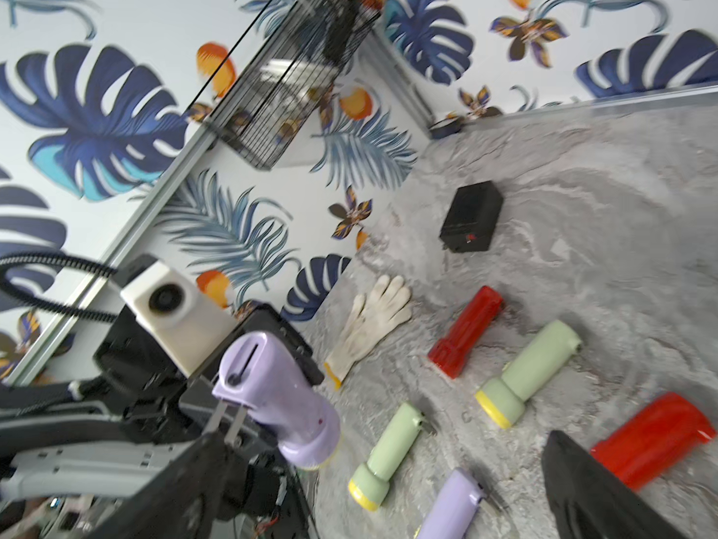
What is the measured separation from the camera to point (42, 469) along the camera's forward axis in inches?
15.08

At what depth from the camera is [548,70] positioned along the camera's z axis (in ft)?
1.77

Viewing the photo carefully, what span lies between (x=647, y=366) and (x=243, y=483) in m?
0.52

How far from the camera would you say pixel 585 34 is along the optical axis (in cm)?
45.4

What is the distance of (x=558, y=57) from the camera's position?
510 millimetres

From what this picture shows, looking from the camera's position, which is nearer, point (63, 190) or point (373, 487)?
point (373, 487)

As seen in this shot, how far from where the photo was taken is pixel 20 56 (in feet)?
1.80

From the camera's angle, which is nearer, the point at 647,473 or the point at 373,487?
the point at 647,473

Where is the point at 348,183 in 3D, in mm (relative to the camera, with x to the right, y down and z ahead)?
(-23, -203, 830)

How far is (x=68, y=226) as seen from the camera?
0.62 meters

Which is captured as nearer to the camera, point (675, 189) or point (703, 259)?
point (703, 259)

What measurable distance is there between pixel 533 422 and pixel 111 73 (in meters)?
0.81

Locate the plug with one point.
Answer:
(239, 419)

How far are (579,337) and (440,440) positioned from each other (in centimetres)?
20.0

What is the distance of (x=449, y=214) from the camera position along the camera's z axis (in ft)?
1.78

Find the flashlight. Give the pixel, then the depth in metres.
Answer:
[280, 389], 0.184 metres

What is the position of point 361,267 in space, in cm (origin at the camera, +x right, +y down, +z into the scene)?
(0.8, -0.5, 76.9)

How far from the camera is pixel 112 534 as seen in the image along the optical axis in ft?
0.22

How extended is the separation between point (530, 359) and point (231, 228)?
25.20 inches
